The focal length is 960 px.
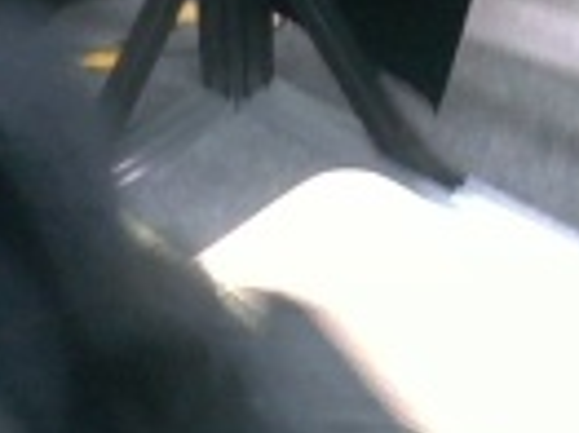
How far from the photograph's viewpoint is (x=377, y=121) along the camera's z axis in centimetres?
138.1

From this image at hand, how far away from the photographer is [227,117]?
144.9 centimetres

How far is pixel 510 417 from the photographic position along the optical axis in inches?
13.37

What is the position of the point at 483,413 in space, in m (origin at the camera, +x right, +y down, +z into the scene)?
(0.062, 0.066, 0.340)

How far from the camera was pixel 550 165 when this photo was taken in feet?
4.665

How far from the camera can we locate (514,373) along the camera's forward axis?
0.353 metres

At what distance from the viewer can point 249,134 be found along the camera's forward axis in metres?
1.423

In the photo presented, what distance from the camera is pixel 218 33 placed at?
1.403 m

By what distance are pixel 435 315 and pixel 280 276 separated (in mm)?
58

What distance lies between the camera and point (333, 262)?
38.9 centimetres

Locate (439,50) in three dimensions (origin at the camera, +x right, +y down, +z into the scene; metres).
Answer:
(0.171, -0.199, 1.287)

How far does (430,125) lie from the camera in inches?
53.96

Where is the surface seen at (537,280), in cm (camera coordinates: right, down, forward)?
(8.6, 2.5, 38.4)
